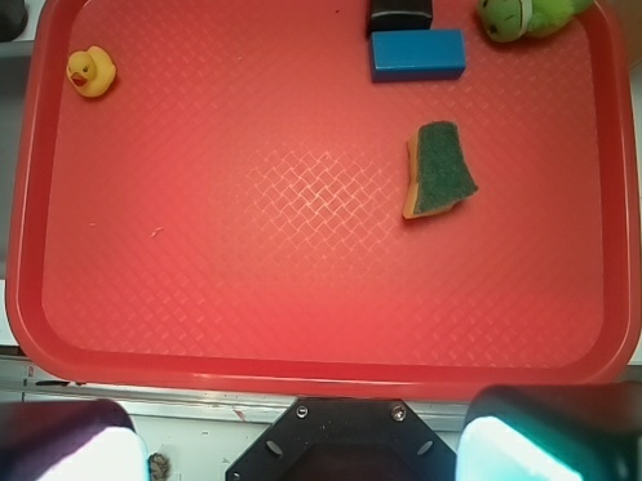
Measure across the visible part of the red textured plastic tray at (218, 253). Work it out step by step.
Actual span ≈ 41.9 cm
Opposite edges: (17, 179), (636, 179)
Span in pixels = 636 - 17 = 619 px
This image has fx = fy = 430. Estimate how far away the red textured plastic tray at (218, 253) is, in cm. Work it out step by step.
Depth = focal length × actual span / span in pixels = 430 × 41.9 / 619 = 29.1 cm
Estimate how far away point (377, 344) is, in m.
0.278
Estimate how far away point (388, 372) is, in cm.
27.2
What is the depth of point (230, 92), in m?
0.295
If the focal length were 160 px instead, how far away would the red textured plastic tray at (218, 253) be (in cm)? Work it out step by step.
Depth = focal length × actual span / span in pixels = 160 × 41.9 / 619 = 10.8 cm
